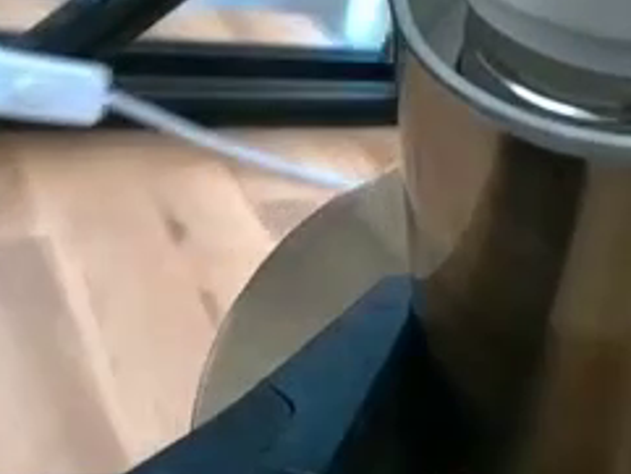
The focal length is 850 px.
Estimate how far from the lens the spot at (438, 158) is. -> 0.067 m
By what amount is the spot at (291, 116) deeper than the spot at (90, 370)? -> 0.183 m
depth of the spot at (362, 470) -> 0.068 m
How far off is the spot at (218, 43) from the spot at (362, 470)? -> 0.482 m
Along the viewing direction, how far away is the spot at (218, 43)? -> 0.526 m
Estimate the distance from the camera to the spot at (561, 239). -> 0.063 m
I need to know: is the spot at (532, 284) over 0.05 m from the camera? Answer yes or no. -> Yes
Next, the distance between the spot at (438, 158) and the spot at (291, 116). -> 0.433 m
